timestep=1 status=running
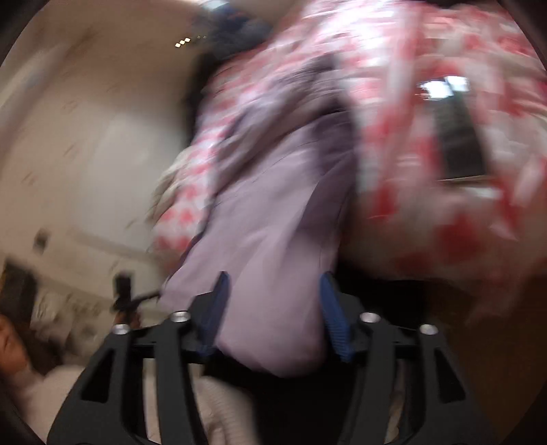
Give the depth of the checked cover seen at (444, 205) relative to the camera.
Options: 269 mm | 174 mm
174 mm
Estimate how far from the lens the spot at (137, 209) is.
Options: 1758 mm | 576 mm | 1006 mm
1006 mm
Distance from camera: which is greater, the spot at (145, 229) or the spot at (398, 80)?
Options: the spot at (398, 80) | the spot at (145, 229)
the spot at (145, 229)
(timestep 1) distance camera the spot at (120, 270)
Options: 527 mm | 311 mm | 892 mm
892 mm
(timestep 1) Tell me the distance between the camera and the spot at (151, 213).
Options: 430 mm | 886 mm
886 mm
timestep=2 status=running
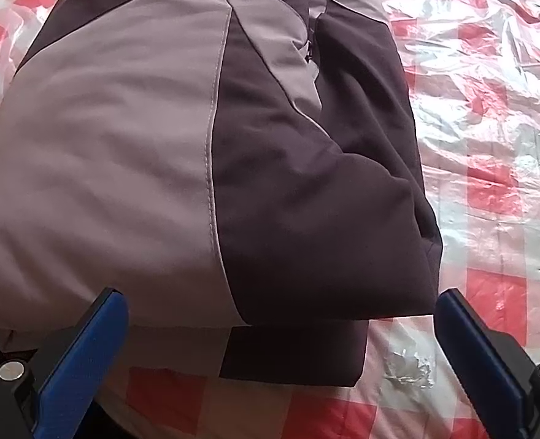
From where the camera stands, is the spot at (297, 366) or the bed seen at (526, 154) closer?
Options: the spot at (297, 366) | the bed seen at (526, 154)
the spot at (297, 366)
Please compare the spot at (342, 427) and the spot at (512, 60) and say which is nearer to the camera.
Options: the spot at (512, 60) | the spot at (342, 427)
the spot at (342, 427)
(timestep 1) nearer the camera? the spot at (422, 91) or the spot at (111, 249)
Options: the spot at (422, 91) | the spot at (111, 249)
the spot at (422, 91)
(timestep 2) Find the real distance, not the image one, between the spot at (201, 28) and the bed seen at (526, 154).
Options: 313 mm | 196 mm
313 mm
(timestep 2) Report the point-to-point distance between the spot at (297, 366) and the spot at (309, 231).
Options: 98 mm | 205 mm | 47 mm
98 mm
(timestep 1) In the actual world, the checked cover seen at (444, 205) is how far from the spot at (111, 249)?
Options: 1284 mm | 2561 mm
1284 mm
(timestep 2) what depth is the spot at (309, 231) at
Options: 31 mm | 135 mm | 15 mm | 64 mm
135 mm
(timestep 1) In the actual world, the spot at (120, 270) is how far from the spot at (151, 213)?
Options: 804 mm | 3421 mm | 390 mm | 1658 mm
390 mm
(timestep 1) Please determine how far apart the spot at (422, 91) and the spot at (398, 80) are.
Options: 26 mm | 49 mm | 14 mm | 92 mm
49 mm
